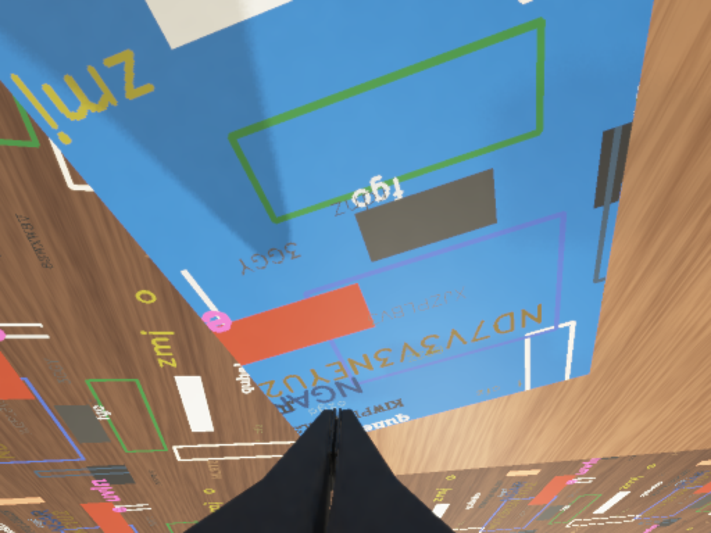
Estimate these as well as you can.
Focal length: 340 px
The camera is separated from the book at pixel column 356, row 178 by 9.0 centimetres.
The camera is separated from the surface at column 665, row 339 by 16.9 centimetres.
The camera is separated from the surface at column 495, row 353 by 13.8 centimetres.
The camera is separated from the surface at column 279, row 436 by 19.0 centimetres.
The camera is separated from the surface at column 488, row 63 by 7.7 centimetres.
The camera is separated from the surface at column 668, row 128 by 10.5 centimetres.
